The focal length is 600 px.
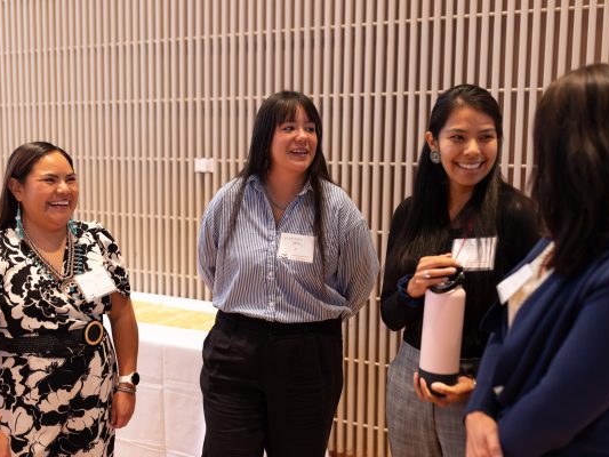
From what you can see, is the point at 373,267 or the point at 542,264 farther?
the point at 373,267

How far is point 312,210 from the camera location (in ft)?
6.95

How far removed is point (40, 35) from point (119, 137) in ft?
3.46

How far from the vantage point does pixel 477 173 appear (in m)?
1.65

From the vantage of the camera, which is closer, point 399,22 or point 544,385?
point 544,385

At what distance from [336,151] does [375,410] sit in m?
1.51

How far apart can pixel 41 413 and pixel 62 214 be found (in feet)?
2.18

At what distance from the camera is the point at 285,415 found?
2072mm

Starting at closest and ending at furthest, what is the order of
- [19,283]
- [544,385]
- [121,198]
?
[544,385], [19,283], [121,198]

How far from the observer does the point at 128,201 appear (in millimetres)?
4291

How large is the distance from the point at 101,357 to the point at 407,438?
43.4 inches

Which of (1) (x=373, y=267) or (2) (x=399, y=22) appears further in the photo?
(2) (x=399, y=22)

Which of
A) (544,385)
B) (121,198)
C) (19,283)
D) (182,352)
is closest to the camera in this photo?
(544,385)

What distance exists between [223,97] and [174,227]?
0.95 metres

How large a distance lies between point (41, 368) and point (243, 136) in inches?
83.4

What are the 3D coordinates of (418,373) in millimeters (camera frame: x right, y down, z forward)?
(291, 368, 1514)

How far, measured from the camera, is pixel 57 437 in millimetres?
2042

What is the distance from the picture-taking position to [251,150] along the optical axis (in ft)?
7.06

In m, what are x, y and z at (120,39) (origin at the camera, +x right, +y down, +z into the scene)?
(-1.28, -1.31, 4.18)

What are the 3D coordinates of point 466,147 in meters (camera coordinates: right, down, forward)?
(0.45, -0.22, 1.64)

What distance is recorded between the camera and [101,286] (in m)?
2.09

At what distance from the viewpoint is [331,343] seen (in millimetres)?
2114

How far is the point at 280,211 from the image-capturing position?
84.2 inches
